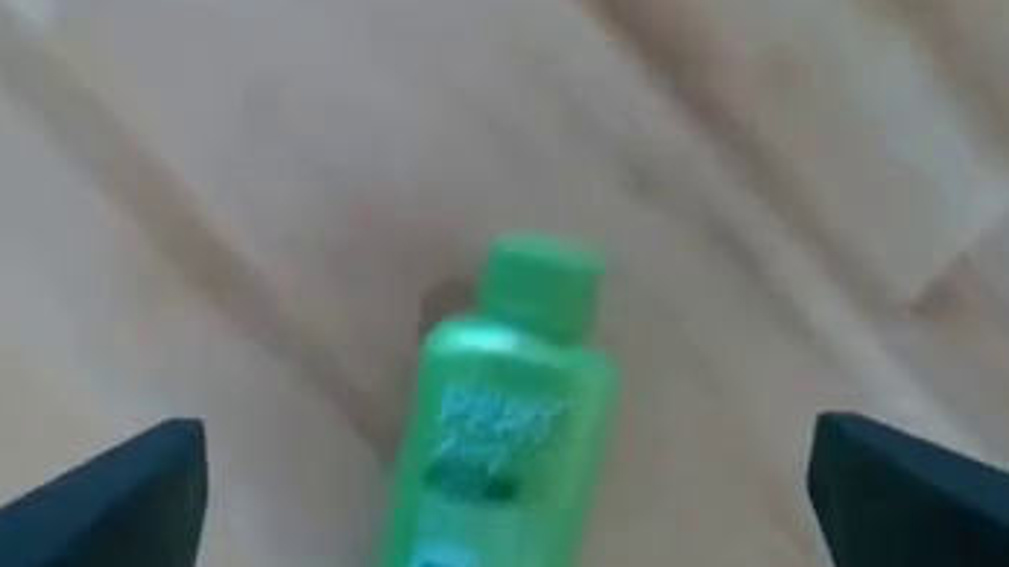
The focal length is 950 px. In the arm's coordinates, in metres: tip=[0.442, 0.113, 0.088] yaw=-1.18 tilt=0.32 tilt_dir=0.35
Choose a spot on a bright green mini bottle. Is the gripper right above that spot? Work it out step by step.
Bright green mini bottle: at (481, 536)
Spot straight below the gripper: (491, 375)
Offset right in the image ≈ -0.002 m
Offset up in the image ≈ -0.029 m
Image right, in the arm's axes = (cos(yaw), sin(yaw)) = (cos(-1.18), sin(-1.18)) = (0.381, -0.925)
Image up, in the arm's axes = (-sin(yaw), cos(yaw)) = (0.925, 0.381)
Move = offset right × image right + offset up × image up = -0.002 × (0.381, -0.925) + (-0.029) × (0.925, 0.381) = (-0.028, -0.009) m
Target = tip + move = (0.442, 0.113) + (-0.028, -0.009) = (0.414, 0.104) m
Distance to move = √((-0.028)² + (-0.009)²) = 0.029 m
Lined up (within 0.02 m)? 0.029 ≥ 0.02, so no
